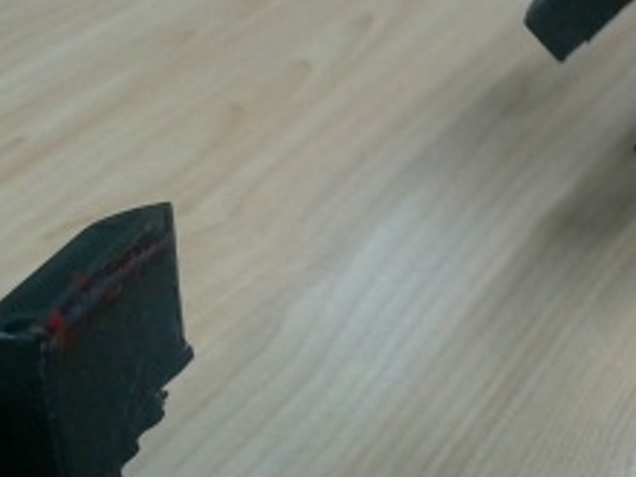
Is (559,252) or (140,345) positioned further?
(559,252)

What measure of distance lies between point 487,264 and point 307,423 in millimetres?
85

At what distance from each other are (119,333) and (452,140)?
20.8cm

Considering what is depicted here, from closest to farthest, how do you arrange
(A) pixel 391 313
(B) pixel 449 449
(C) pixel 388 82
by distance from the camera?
1. (B) pixel 449 449
2. (A) pixel 391 313
3. (C) pixel 388 82

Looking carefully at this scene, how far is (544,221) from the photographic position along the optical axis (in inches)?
9.17

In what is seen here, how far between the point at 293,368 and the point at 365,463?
38 millimetres

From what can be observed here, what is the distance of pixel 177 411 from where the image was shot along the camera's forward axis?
0.200 m

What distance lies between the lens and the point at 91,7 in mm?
347

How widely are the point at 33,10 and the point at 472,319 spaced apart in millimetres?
291

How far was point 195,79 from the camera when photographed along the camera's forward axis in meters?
0.302

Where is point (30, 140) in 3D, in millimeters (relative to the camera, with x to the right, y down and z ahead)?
(-125, -43, 283)

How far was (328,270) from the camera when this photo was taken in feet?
0.748

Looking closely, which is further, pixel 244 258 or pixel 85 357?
pixel 244 258

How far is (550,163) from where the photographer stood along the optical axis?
251mm

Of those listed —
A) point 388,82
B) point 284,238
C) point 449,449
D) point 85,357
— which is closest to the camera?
point 85,357

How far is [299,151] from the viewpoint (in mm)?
266

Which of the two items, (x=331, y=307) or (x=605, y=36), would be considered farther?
(x=605, y=36)

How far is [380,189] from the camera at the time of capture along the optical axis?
250 millimetres

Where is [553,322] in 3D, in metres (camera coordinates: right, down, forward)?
(0.080, 0.028, 0.207)

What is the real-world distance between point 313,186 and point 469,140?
0.230ft

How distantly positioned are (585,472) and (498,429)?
0.088 ft

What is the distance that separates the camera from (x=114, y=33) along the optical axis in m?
0.330

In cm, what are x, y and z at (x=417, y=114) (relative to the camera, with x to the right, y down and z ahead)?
(4.5, -5.5, 27.5)
